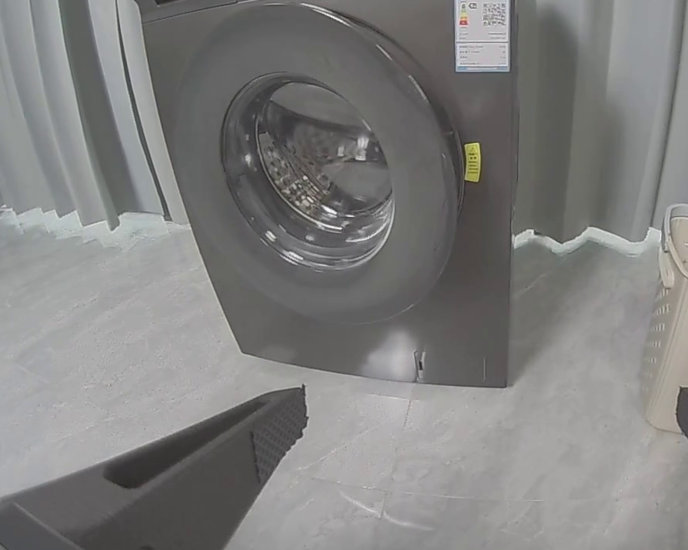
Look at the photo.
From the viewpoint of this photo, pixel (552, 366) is 30 inches away.
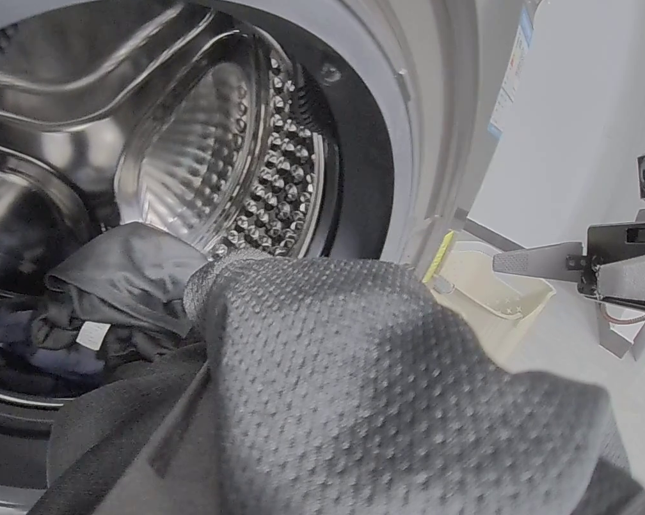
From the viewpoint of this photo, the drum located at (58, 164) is 11 inches away.
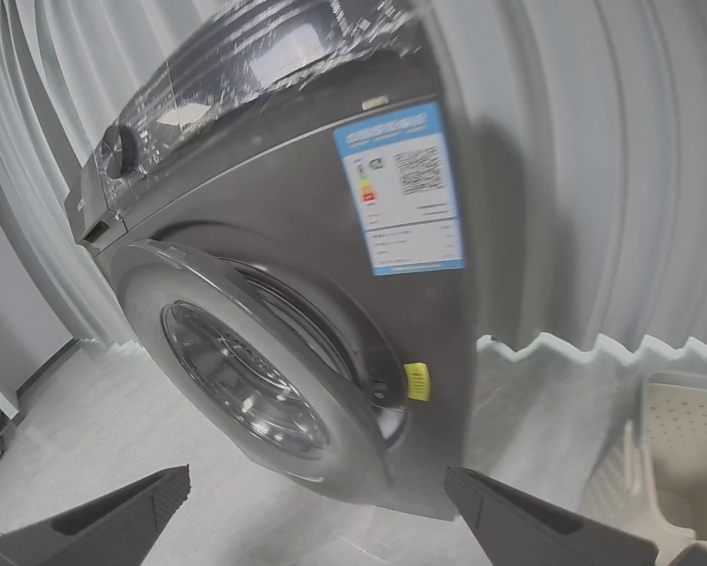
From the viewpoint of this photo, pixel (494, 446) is 24 inches away.
